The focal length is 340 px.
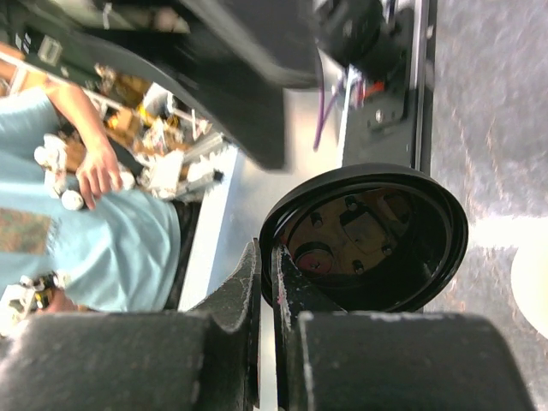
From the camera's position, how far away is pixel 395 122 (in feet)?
1.497

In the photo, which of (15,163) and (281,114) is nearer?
(281,114)

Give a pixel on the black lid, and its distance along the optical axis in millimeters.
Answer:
(368, 239), 161 millimeters

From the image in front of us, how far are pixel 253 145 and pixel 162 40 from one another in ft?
0.224

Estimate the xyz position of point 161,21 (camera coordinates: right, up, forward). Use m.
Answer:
(-0.052, 0.086, 0.156)

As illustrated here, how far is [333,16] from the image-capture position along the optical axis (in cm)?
40.4

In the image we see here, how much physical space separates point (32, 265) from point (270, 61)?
1006 mm

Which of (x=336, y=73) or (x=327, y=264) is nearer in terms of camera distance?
(x=327, y=264)

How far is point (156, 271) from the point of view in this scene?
0.964 meters

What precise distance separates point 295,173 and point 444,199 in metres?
0.474

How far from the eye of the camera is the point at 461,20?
1.402 ft

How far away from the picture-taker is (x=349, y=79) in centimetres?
56.6

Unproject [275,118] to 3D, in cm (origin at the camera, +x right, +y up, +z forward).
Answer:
(0.1, 3.8, 14.6)

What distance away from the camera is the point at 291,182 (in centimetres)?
60.9

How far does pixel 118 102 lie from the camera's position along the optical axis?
4466 mm

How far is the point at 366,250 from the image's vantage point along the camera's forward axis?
0.164 meters

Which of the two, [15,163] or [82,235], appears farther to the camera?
[82,235]

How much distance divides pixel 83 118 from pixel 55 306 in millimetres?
507
